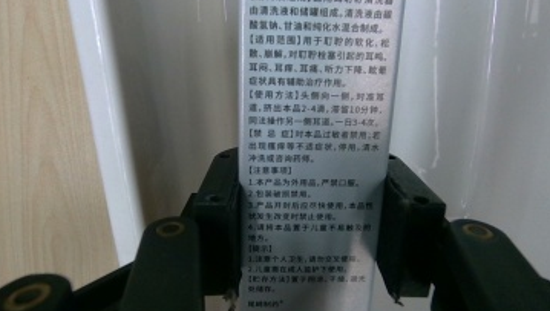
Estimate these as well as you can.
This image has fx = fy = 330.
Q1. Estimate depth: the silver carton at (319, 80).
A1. That's 3.0in.

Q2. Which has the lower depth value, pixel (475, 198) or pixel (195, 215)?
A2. It's pixel (195, 215).

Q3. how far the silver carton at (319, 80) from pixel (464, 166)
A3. Best guess: 7.0in.

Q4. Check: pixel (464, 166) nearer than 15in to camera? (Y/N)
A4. Y

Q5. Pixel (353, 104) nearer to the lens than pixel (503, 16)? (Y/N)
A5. Y

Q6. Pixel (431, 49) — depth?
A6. Maybe 7.6in.

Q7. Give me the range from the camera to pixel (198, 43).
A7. That's 7.4in.

